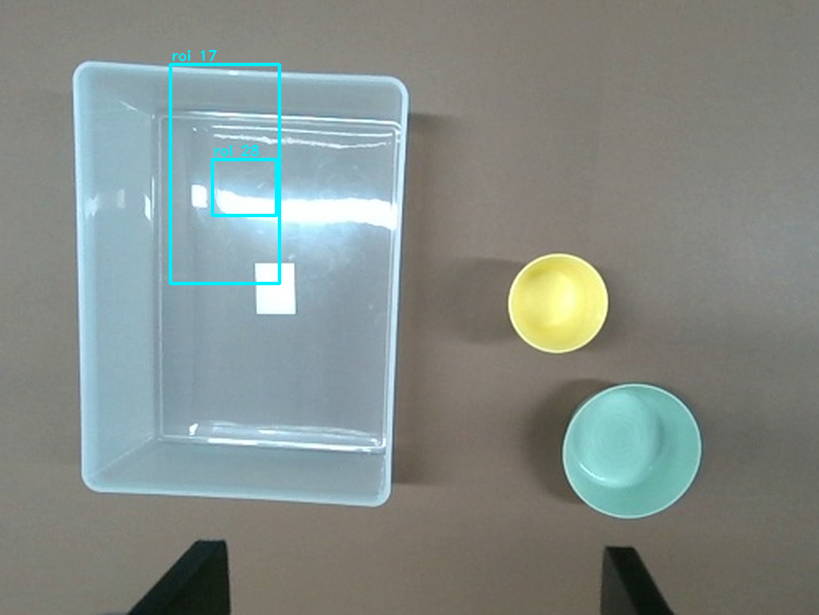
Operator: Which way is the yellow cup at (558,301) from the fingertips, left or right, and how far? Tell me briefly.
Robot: 100 mm right.
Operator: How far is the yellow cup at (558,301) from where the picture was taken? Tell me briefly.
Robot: 566 mm or so.
